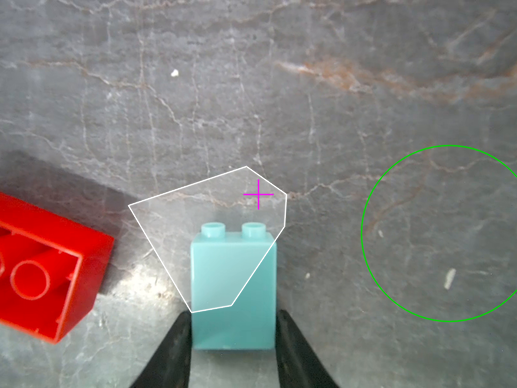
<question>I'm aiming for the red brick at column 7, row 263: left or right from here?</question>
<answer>Relative to the gripper, the red brick at column 7, row 263 is on the left.</answer>
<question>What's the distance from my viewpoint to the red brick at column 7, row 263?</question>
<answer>The depth of the red brick at column 7, row 263 is 3.0 inches.</answer>
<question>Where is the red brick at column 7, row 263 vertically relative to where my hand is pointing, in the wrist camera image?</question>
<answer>Looking through the wrist camera, the vertical separation between the gripper's forward line and the red brick at column 7, row 263 is 1.3 inches up.</answer>
